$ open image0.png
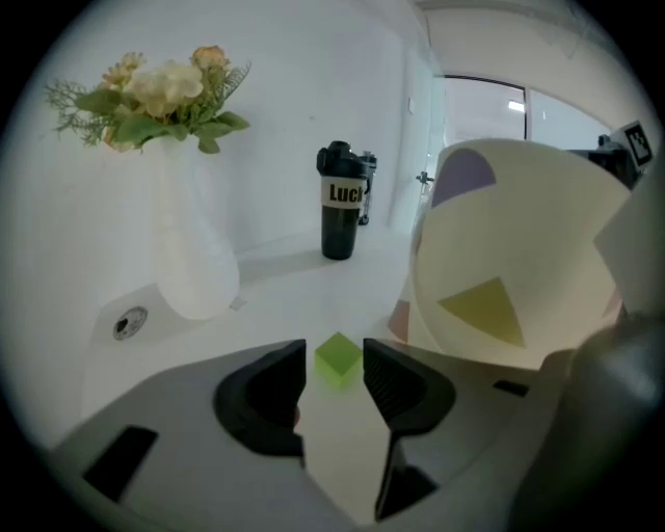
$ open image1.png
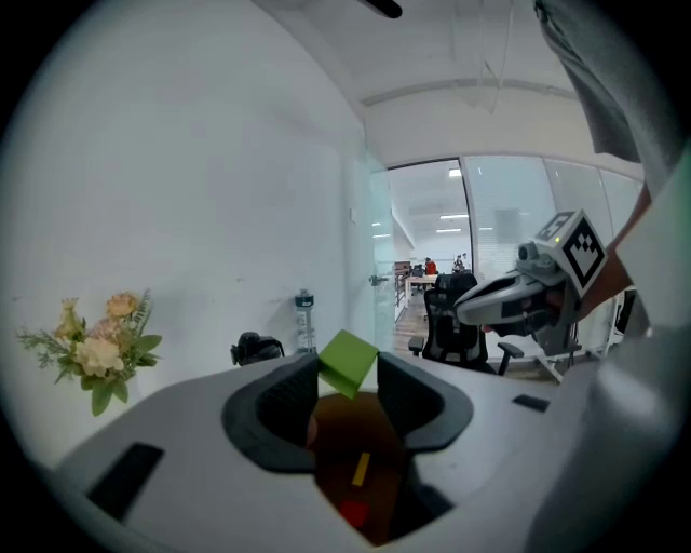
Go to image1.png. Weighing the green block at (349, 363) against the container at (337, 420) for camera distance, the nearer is the green block.
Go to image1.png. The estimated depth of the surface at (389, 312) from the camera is 152.8 centimeters.
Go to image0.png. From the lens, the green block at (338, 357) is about 11.4 centimeters away.
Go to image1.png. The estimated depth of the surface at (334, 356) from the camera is 9.8 centimeters.
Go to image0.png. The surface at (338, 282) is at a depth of 25.3 centimeters.
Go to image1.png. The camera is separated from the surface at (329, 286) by 80.2 centimeters.
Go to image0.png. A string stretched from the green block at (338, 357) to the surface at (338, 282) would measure 14.7 centimeters.
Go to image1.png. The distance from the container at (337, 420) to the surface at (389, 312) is 143.0 centimeters.
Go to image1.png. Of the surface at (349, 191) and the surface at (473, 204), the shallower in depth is the surface at (349, 191).
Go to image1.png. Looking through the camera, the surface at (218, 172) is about 32.8 centimeters away.
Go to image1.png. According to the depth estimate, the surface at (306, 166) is 63.6 centimeters from the camera.
